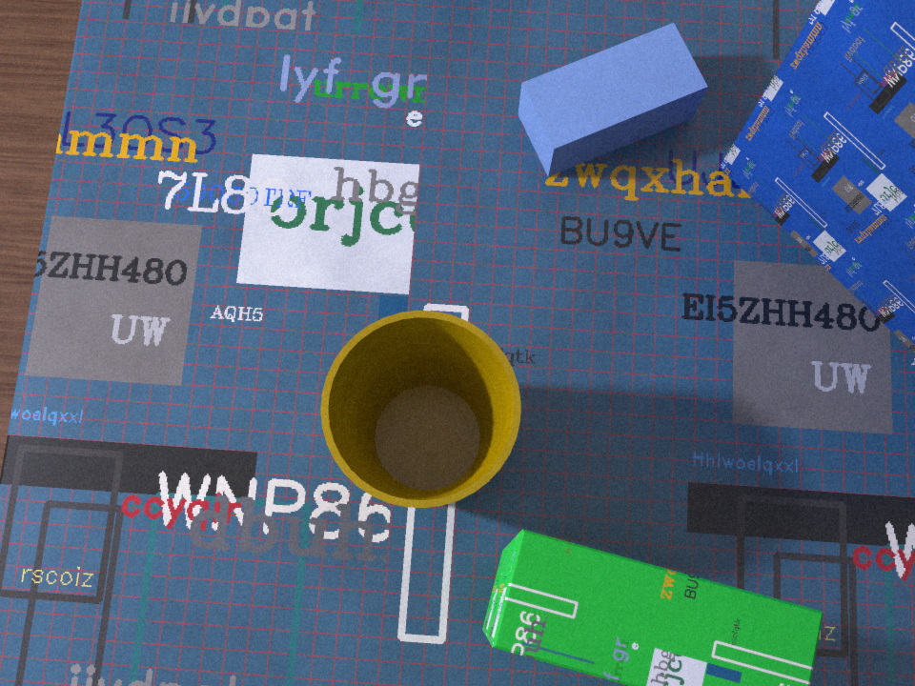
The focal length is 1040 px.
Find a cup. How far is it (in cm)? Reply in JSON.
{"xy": [420, 409], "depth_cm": 49.8}
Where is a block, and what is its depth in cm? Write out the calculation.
Position in the image: (611, 99)
Opposite edges: (527, 133), (695, 64)
Size in the image = √((695 − 527)² + (133 − 64)²) = 182 px
Real size ≈ 8.8 cm
Depth = focal length × real size / size in the image = 1040 × 8.8 / 182 = 50.3 cm
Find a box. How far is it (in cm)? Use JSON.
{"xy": [643, 620], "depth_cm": 32.0}
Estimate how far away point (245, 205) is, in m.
0.53
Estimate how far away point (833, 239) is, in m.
0.49
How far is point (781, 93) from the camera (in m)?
0.44
